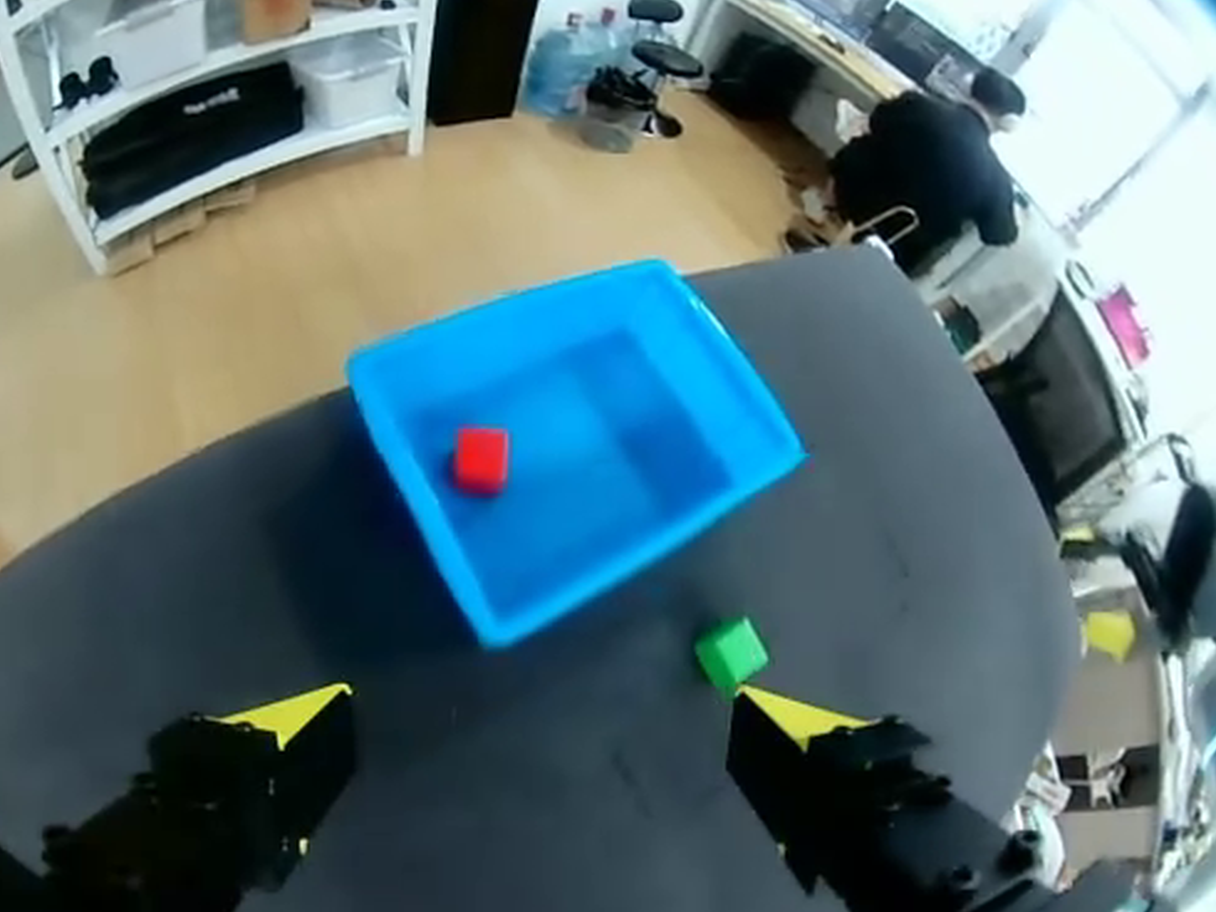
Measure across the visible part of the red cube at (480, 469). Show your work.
Actual size ≈ 3.8 cm
Edge pixels: (480, 427), (480, 494)
Size in the image = 494 - 427 = 67 px
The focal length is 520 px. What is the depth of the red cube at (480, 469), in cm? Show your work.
Distance from the camera = focal length × actual size / size in the image = 520 × 3.8 / 67 = 29.5 cm
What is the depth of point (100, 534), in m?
0.254
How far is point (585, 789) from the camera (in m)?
0.271
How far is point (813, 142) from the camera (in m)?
2.079
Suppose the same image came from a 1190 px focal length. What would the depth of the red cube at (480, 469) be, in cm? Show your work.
Distance from the camera = focal length × actual size / size in the image = 1190 × 3.8 / 67 = 67.5 cm
